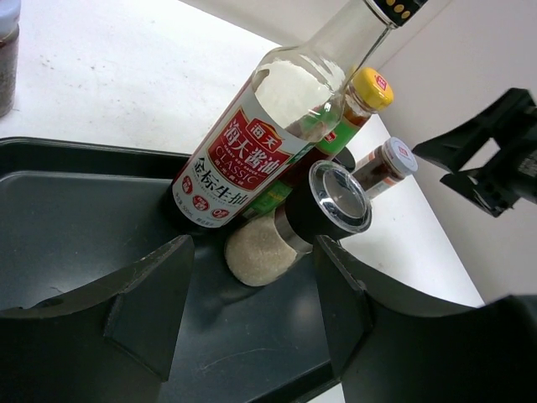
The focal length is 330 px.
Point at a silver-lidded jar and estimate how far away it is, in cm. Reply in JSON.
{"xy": [329, 205], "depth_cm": 22.9}
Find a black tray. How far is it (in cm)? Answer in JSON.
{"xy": [82, 216], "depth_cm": 25.6}
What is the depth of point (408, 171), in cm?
46.1
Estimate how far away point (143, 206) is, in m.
0.292
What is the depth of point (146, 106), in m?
0.354
